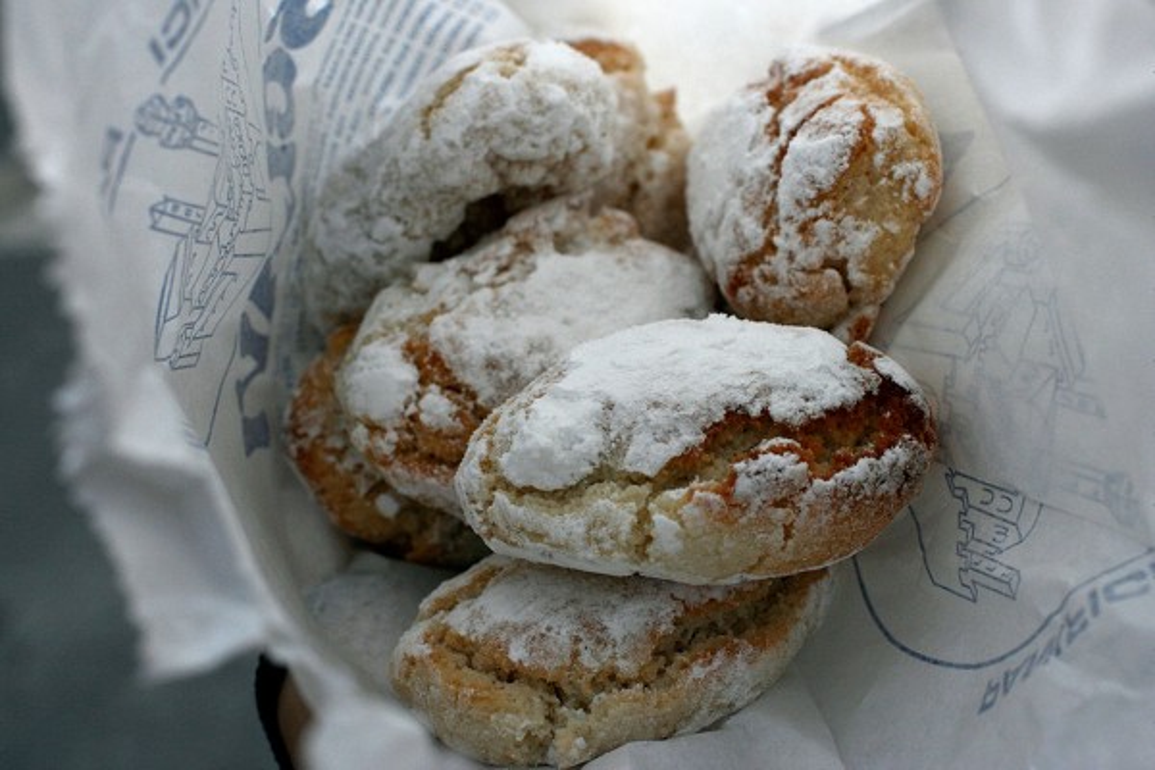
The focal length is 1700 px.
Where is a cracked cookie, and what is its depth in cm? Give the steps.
Location: (699, 455)
Edge pixels: (457, 478), (934, 432)
Size in the image = √((934 - 457)² + (478 - 432)²) = 479 px
Real size ≈ 6.3 cm
Depth = focal length · real size / size in the image = 1700 · 6.3 / 479 = 22.4 cm
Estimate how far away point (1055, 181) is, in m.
0.23
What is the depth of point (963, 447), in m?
0.24
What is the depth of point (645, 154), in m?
0.29
